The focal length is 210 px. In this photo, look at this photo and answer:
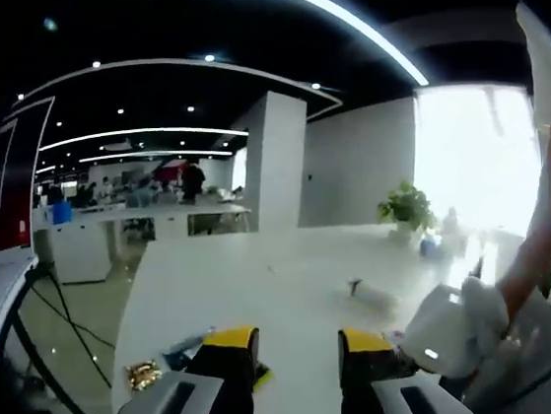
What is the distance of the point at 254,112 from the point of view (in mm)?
3008

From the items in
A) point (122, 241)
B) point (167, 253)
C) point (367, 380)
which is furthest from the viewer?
point (122, 241)

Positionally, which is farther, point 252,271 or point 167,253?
point 167,253

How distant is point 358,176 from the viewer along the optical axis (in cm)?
288.1

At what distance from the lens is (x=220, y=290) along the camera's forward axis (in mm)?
496

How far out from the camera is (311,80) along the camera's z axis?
2.705m

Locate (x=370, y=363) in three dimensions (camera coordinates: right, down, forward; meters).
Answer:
(0.038, 0.063, 0.061)

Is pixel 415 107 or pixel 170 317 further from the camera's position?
pixel 415 107

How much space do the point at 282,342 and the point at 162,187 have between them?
4.872m

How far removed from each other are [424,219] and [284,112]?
7.988 ft

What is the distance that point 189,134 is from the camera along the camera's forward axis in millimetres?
4957

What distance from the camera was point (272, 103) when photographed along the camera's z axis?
2720mm

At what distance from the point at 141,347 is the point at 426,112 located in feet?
10.289

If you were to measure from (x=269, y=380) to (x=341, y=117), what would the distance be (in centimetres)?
359.4

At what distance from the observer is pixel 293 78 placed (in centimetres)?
260.2

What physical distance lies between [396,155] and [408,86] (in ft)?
3.602

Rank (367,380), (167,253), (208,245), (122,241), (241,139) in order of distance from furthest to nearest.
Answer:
(241,139), (122,241), (208,245), (167,253), (367,380)

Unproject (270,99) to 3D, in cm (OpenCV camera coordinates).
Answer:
(-10.7, -154.3, 269.9)

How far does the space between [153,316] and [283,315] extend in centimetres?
28.5

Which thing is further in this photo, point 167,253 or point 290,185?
point 290,185

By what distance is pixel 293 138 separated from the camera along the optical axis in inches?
114.81

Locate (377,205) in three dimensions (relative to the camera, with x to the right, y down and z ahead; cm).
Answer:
(138.1, -4.7, 262.7)

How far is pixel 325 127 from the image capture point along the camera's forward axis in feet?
11.313
